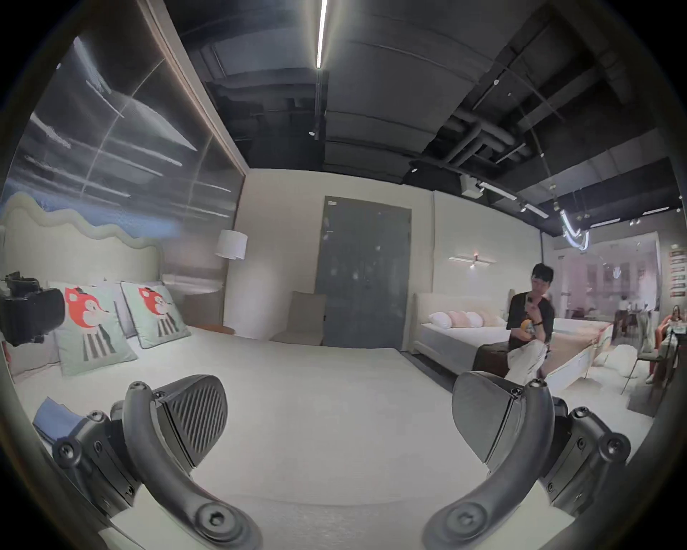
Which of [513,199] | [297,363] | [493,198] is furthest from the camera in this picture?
[493,198]

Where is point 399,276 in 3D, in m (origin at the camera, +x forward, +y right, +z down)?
(3.089, 0.862, 0.005)

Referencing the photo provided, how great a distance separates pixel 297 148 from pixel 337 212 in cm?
142.6

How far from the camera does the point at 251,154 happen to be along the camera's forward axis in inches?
115.96

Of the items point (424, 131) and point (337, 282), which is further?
point (337, 282)

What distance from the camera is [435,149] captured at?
3131 mm

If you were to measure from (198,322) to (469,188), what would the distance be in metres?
4.809

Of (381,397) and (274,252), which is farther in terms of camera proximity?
(274,252)

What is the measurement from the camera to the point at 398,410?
1.980 ft

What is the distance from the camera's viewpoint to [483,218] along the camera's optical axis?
3353 millimetres

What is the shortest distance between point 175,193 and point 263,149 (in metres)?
2.169

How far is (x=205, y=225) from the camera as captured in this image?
2030 mm

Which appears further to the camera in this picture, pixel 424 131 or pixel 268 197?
pixel 268 197

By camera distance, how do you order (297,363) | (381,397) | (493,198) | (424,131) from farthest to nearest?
1. (493,198)
2. (424,131)
3. (297,363)
4. (381,397)

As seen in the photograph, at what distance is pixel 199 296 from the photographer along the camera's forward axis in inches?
78.85

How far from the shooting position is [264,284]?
9.254ft

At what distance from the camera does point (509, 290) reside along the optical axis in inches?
130.95

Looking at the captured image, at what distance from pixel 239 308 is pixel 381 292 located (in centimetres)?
214.3

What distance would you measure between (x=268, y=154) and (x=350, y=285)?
8.730 feet

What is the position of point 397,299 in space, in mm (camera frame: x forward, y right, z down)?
(3069, 831, 365)

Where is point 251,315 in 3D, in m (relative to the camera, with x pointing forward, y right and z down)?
(2.753, -1.346, 0.576)

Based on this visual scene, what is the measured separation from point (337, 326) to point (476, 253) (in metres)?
2.820

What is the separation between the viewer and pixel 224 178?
2284 mm
